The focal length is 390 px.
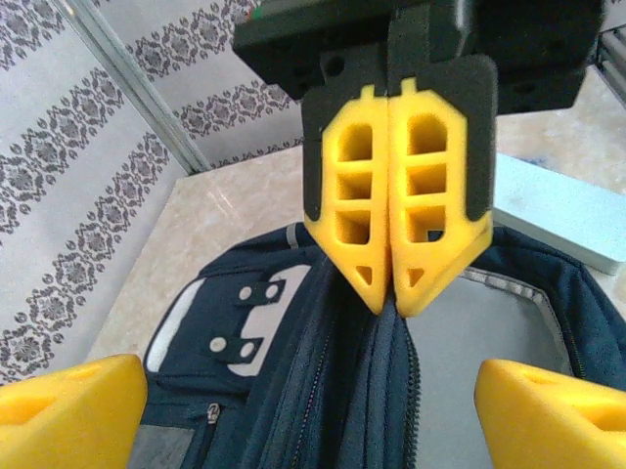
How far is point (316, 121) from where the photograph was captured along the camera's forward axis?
0.112 m

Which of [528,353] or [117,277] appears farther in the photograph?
[117,277]

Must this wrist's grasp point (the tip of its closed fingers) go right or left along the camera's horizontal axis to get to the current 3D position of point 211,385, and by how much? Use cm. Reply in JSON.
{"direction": "left", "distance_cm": 8.1}

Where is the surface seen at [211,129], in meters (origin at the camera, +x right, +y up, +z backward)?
(-0.188, 0.215, -0.764)

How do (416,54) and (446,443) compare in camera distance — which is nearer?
(416,54)

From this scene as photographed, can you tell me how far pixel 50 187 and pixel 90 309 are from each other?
185 mm

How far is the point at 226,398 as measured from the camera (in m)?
0.314

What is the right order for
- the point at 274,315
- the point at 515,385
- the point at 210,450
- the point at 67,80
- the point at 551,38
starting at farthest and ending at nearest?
the point at 67,80, the point at 274,315, the point at 210,450, the point at 551,38, the point at 515,385

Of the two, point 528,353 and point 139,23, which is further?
point 139,23

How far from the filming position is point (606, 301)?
217 millimetres

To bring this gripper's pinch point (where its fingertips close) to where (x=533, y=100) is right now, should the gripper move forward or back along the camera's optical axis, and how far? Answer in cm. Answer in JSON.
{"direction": "forward", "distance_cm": 4.1}

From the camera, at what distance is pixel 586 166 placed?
40.7 cm

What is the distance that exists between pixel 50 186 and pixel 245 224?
28.1 centimetres

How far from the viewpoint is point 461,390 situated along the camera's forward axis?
263 millimetres

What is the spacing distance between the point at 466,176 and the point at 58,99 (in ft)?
2.176

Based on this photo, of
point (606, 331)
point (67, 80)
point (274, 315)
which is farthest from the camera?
point (67, 80)

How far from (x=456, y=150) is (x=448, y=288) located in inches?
9.19

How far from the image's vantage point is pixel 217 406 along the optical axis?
0.309m

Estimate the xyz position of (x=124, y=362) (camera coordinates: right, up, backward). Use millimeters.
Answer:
(-41, -28, -86)

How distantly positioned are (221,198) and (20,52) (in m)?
0.345

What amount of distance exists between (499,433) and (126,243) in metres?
0.657

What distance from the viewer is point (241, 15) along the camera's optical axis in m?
0.578

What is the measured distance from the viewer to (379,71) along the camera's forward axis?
4.09 inches

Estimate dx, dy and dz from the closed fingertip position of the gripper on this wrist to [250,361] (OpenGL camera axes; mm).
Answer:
(-48, -71, -234)

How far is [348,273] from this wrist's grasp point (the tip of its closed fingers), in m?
0.034

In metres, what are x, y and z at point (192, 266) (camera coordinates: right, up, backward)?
(-0.169, -0.042, -0.571)

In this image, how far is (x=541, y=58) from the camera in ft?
0.389
